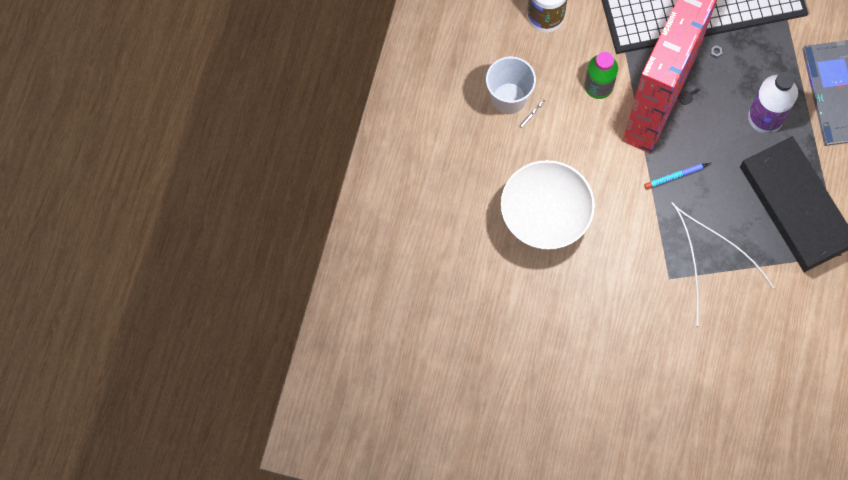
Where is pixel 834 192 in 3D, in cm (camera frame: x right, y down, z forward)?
(72.1, -8.3, 270.3)

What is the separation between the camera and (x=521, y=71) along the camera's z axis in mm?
2723

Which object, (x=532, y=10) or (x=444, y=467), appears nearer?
(x=444, y=467)

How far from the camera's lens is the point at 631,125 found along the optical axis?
104.53 inches

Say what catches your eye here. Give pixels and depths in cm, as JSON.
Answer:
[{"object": "bottle", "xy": [601, 75], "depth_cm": 268.1}]

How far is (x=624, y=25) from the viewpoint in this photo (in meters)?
2.791

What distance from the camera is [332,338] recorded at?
8.655 ft

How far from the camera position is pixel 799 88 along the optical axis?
2763 millimetres

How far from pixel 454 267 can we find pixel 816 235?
0.624 metres

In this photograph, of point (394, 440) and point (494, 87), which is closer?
point (394, 440)

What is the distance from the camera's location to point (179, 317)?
3.305 metres

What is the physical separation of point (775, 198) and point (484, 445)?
0.662 meters

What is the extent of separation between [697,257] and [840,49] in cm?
47.3

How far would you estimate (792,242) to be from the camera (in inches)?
104.05

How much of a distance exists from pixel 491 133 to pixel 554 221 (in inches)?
7.84

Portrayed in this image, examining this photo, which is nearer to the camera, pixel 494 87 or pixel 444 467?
pixel 444 467

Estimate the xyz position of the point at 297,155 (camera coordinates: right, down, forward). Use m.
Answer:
(-0.281, -0.187, 3.413)

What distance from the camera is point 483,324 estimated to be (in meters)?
2.641
